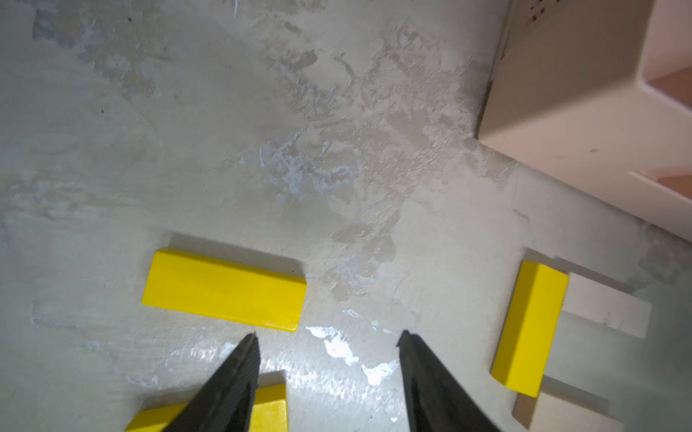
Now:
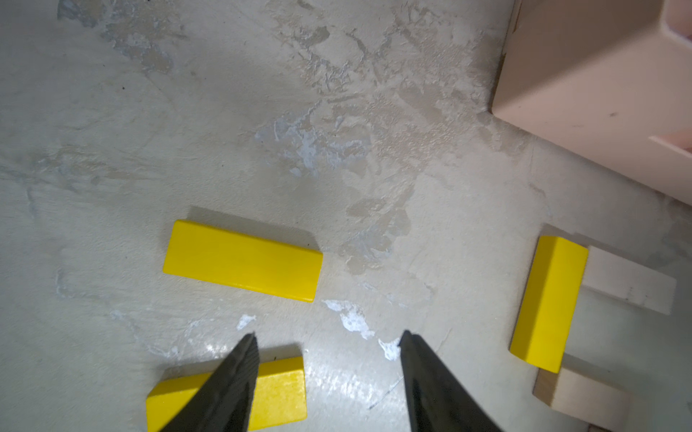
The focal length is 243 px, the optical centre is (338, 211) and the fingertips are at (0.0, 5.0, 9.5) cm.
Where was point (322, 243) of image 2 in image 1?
[306, 270]
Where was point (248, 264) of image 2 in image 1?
[230, 295]
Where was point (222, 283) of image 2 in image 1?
[203, 313]
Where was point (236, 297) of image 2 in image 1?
[219, 325]
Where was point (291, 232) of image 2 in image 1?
[275, 259]
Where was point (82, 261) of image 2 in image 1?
[58, 291]
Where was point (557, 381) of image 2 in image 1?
[535, 404]
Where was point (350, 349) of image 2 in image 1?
[334, 376]
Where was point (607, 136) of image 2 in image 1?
[587, 169]
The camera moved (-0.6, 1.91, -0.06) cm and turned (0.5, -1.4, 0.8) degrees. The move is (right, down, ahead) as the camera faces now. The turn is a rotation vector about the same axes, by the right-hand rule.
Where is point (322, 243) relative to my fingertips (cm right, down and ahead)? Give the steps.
Match in image 1: (306, 270)
Lens distortion: small
Without the rotation = (306, 270) rotated by (-0.5, 1.4, -0.8) degrees = (313, 272)
Parallax in y = 272 - 243 = 29 px
Pixels from centre = 272 - 211 = 61 px
Depth = (focal length · move down - pixels from centre · move ahead) / parallax = (243 · 1.91 - 61 · (-0.06)) / 29 = (464.13 - (-3.66)) / 29 = 467.79 / 29 = 16.1 cm
Right of the camera = (x - centre x) · depth / focal length = (322 - 338) · 16.1 / 243 = -1.1 cm
Down from the camera = (y - centre y) · depth / focal length = (243 - 211) · 16.1 / 243 = 2.1 cm
Offset = (right, down, depth) - fingertips = (-1.1, 2.1, 16.1) - (0.0, 5.0, 9.5) = (-1.1, -2.9, 6.6) cm
Is that point where the fingertips would close? no
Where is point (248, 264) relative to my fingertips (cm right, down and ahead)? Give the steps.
Match in image 1: (230, 295)
Lens distortion: small
Without the rotation = (230, 295) rotated by (-0.5, 1.4, -0.8) degrees = (238, 298)
Parallax in y = 298 - 264 = 34 px
Pixels from centre = 298 - 211 = 87 px
Depth = (focal length · move down - pixels from centre · move ahead) / parallax = (243 · 1.91 - 87 · (-0.06)) / 34 = (464.13 - (-5.22)) / 34 = 469.35 / 34 = 13.8 cm
Right of the camera = (x - centre x) · depth / focal length = (248 - 338) · 13.8 / 243 = -5.1 cm
Down from the camera = (y - centre y) · depth / focal length = (264 - 211) · 13.8 / 243 = 3.0 cm
Offset = (right, down, depth) - fingertips = (-5.1, 3.0, 13.8) - (0.0, 5.0, 9.5) = (-5.1, -2.0, 4.3) cm
Is that point where the fingertips would close? no
